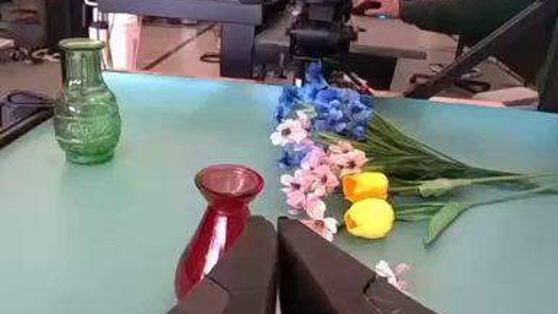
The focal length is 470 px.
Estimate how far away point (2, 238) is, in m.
0.393
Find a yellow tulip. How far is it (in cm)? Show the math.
Location: (370, 214)
Endpoints: (344, 218), (393, 218)
Span in the image = 393 - 344 = 49 px
Real span ~ 4.3 cm
Depth = focal length * real span / span in the image = 470 * 4.3 / 49 = 41.2 cm
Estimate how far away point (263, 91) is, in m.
0.778
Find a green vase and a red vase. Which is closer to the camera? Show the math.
Green vase: pixel (88, 120), depth ~ 52.0 cm
Red vase: pixel (229, 184), depth ~ 30.0 cm
Depths: 30.0 < 52.0
Answer: red vase
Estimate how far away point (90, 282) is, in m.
0.349
